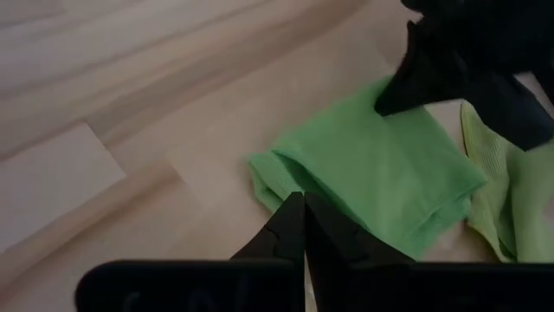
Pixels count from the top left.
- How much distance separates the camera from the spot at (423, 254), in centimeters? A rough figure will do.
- 24 cm.
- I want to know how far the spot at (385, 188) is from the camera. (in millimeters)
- 244 mm from the camera.
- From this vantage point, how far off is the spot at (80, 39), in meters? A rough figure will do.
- Its depth is about 0.18 m.
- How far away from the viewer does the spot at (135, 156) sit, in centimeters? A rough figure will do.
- 18 cm or so.
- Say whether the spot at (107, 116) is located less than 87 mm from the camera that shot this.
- Nope.
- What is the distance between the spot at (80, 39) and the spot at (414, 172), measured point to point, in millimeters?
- I get 282 mm.
